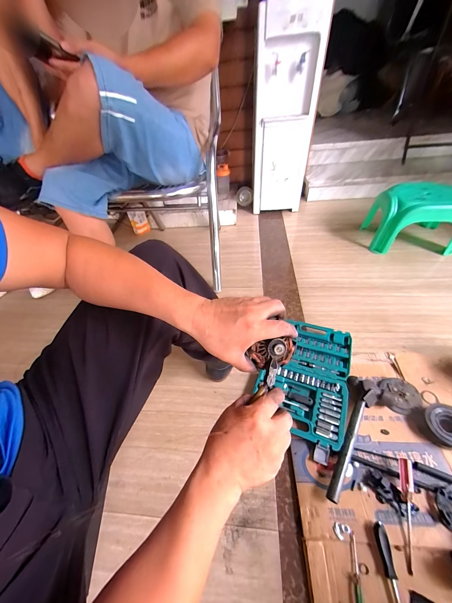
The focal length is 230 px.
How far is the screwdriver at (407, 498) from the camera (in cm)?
49.7
